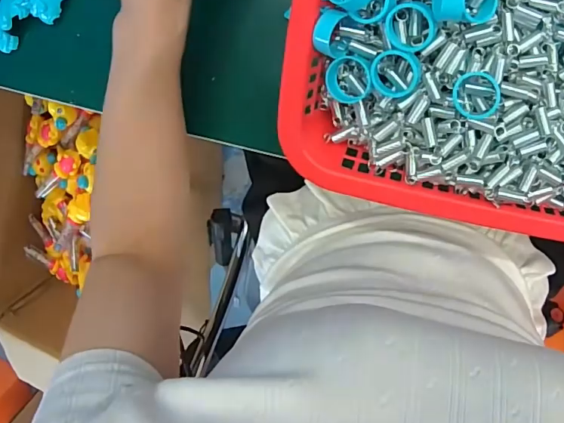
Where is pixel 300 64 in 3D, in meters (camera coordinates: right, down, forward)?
(0.008, -0.078, 0.239)

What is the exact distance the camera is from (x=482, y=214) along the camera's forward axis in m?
0.252

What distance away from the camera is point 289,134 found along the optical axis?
0.260 metres

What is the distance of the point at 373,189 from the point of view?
0.260 meters

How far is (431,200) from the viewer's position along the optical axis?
256mm

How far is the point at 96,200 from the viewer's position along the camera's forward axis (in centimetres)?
30.2

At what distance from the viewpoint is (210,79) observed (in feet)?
1.080

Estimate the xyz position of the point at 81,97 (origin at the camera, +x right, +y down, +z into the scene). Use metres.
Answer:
(-0.172, -0.089, 0.357)

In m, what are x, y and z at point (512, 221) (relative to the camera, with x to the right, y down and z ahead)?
(0.132, 0.007, 0.248)

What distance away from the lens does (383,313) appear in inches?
8.55

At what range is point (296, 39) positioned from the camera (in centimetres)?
23.3

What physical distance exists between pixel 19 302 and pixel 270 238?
2.650 feet

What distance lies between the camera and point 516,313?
31.7 centimetres

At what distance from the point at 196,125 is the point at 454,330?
0.757 feet
